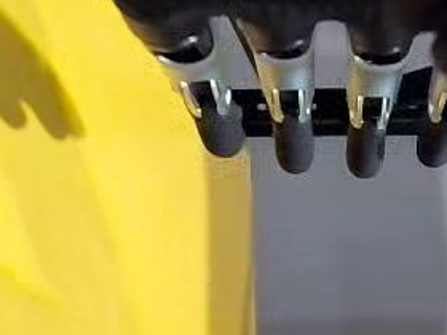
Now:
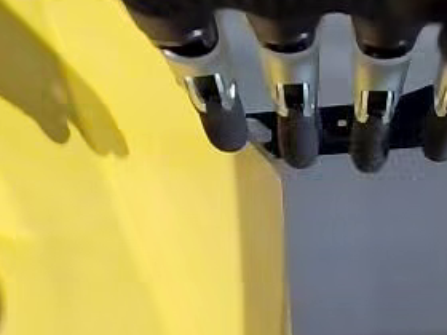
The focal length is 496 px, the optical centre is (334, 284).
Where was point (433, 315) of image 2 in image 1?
[392, 301]
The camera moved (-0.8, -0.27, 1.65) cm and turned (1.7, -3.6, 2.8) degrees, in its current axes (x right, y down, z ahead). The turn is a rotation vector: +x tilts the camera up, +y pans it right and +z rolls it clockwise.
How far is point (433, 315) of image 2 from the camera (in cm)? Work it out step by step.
In image 1: (392, 301)
Lens distortion: small
Corrected for the turn = (392, 301) rotated by (-1.7, 3.6, -2.8) degrees = (425, 312)
Parallax in x = 425 - 433 = -8 px, too small to triangulate
Depth by eye ≈ 77.4 cm
